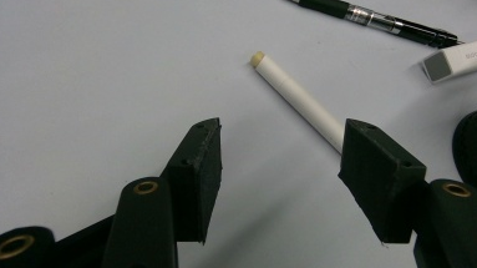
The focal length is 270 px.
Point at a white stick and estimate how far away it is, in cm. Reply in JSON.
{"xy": [298, 101], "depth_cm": 16.8}
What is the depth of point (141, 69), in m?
0.181
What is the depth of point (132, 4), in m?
0.207
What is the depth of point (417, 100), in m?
0.188
